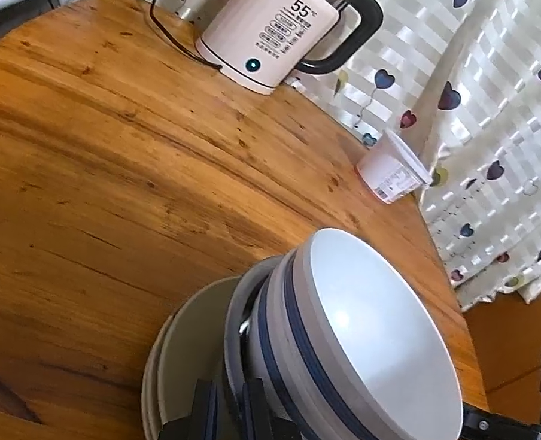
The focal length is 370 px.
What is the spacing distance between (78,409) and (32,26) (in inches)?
14.81

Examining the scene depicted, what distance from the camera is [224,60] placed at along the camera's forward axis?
49.1cm

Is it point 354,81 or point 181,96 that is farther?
point 354,81

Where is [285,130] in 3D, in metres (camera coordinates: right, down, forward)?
(0.022, -0.125, 0.501)

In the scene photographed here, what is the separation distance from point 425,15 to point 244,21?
0.430m

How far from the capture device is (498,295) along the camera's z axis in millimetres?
1090

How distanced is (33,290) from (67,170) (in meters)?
0.092

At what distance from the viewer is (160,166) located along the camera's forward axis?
0.274 m

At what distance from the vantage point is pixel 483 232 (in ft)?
3.409

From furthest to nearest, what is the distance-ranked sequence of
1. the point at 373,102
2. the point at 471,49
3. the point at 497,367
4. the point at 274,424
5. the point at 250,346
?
the point at 497,367 > the point at 373,102 > the point at 471,49 > the point at 250,346 > the point at 274,424

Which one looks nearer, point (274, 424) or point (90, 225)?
point (274, 424)

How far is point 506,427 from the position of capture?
5.88 inches

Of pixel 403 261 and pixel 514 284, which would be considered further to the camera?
pixel 514 284

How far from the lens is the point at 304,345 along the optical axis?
0.113 metres

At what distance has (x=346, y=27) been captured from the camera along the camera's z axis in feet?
1.883

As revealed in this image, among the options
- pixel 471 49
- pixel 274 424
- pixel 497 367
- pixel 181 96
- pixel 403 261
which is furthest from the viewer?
pixel 497 367

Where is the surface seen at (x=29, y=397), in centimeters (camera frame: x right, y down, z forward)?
(-10.3, 7.2, 11.8)

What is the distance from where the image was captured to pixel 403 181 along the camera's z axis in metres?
0.567

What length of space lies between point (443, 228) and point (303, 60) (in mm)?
755

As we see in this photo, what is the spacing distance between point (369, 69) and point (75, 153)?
0.667 m

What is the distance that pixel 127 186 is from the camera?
238mm

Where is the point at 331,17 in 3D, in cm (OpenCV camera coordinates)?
(9.4, -29.8, 47.3)

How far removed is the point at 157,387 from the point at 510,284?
4.014 feet
